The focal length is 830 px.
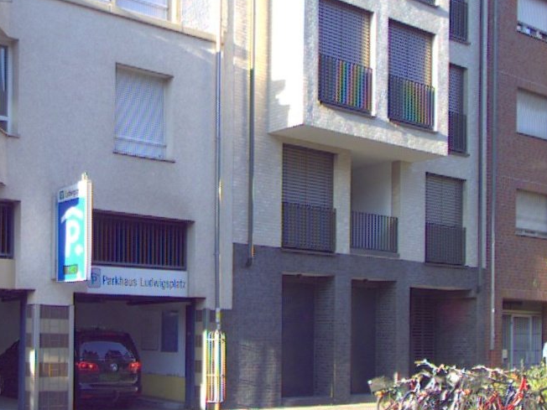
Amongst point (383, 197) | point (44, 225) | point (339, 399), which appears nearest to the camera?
point (44, 225)

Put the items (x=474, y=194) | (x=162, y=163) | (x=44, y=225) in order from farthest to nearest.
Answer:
1. (x=474, y=194)
2. (x=162, y=163)
3. (x=44, y=225)

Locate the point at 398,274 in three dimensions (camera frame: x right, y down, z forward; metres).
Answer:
(3.01, 1.69, 21.51)

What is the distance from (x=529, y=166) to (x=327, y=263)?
9161 mm

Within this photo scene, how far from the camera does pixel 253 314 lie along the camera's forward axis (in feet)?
58.8

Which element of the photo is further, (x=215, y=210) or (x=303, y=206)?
(x=303, y=206)

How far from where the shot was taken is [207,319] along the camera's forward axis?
16.9 metres

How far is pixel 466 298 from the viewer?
2382 centimetres

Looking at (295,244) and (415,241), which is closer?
(295,244)

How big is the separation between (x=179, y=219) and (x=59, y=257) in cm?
340

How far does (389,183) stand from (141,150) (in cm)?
757

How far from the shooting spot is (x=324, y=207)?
19.9 m

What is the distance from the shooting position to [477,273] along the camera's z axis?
24.0m

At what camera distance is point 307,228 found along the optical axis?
1949 cm

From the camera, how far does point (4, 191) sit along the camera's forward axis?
1390cm

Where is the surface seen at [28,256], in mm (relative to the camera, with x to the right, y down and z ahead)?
(-4261, 812, 14042)

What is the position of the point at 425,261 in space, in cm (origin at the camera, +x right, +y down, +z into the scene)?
(381, 143, 2246)

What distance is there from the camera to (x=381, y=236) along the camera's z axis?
2172cm

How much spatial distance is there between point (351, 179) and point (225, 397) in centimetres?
771

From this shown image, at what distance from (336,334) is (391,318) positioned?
2.11 m

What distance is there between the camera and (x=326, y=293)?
19.7m

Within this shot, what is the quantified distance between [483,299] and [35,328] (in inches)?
554

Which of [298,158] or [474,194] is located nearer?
[298,158]
